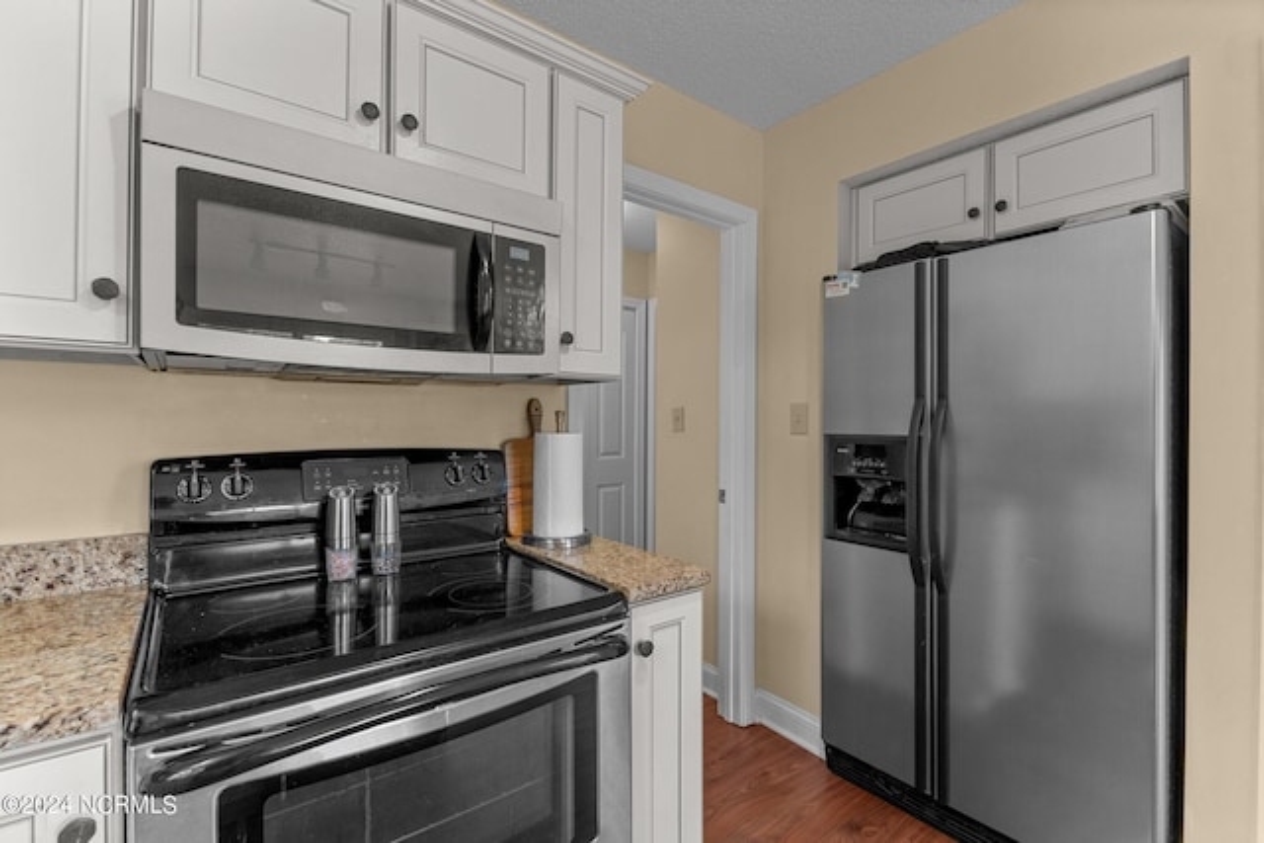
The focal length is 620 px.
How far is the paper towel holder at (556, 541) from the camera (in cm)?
169.3
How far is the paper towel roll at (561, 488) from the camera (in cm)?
168.8
